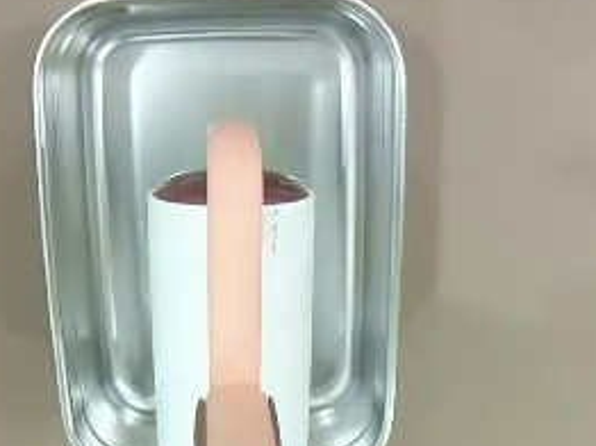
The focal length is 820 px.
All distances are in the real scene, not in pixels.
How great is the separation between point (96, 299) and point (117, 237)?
0.089 ft

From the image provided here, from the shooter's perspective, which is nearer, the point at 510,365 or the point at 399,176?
the point at 399,176

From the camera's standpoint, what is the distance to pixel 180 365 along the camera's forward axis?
206mm

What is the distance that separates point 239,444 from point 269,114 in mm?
196

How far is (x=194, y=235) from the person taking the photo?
0.649 ft

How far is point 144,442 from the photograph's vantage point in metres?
0.322

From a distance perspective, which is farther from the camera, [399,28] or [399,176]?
[399,28]

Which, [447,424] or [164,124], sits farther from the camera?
[447,424]

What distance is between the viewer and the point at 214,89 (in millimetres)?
332

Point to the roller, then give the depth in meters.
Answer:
(228,299), 0.183 meters

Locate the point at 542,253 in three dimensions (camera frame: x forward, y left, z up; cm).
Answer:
(35.3, -10.7, -1.2)

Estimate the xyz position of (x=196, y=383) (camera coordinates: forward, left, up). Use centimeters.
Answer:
(20.2, 2.5, -4.0)

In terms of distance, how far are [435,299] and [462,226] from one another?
34mm

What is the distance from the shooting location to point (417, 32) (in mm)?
332

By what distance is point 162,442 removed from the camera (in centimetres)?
21.3

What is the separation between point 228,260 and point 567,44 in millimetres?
218

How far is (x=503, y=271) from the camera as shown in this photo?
354 mm

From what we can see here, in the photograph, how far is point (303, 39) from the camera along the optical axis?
328 millimetres
